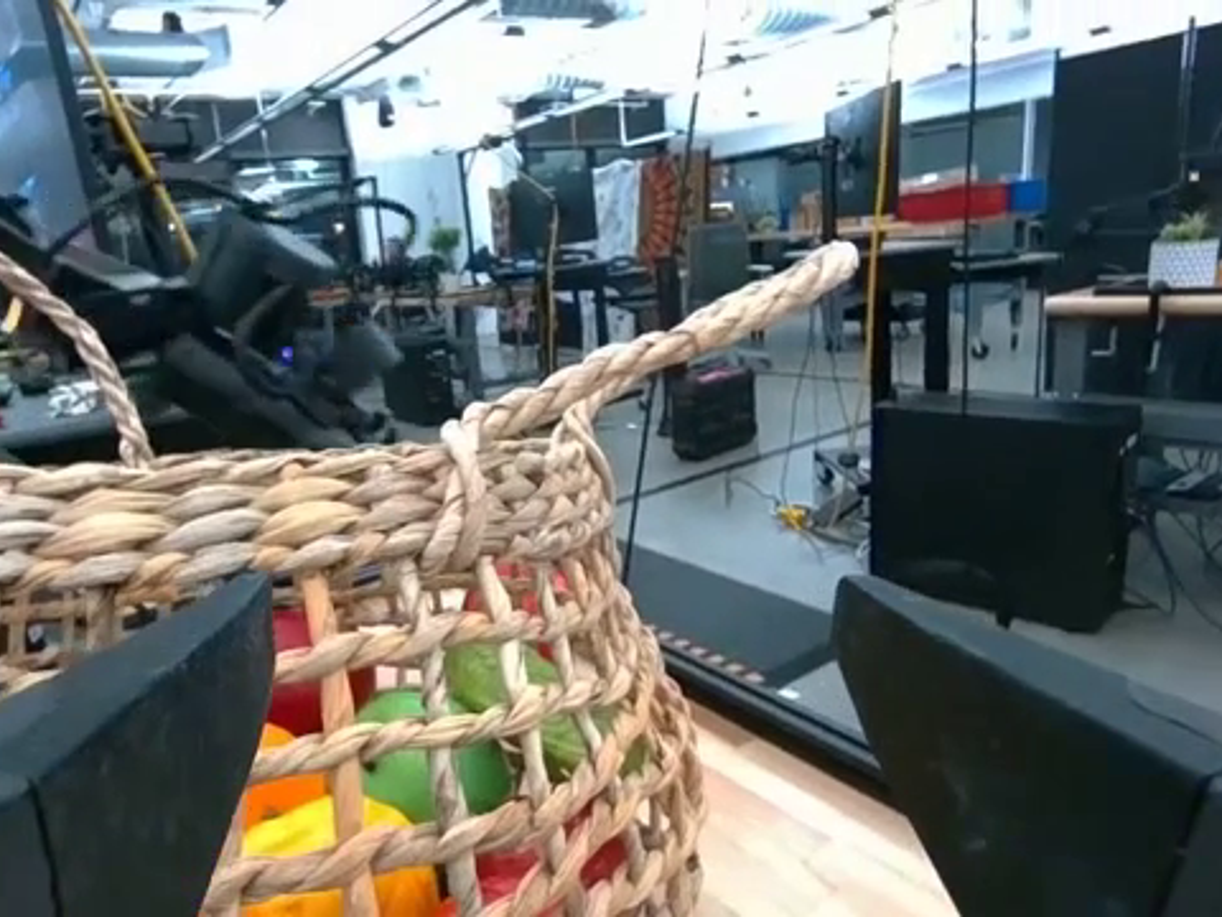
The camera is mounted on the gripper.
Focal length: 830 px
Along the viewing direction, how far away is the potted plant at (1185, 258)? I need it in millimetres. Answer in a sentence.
Seen from the camera, the potted plant at (1185, 258) lies at a depth of 2021 millimetres.
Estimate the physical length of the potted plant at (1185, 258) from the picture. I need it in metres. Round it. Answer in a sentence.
At its longest, the potted plant at (1185, 258) measures roughly 0.18 metres.
